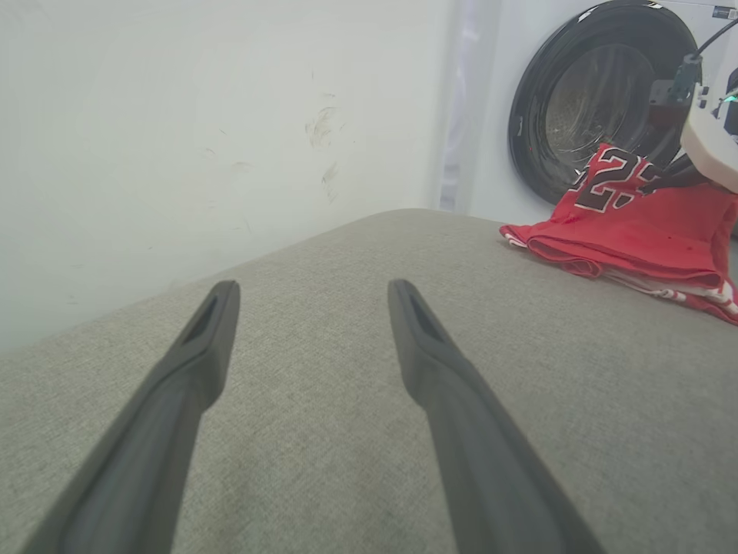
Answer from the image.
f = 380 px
Where in the image do you see a plain white wall, and how far from the camera (in cm)? Don't guess: give n/a if it isn't shown. (105, 138), 41 cm
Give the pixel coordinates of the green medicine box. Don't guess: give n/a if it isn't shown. n/a
pixel (686, 239) further from lens than pixel (337, 527) Yep
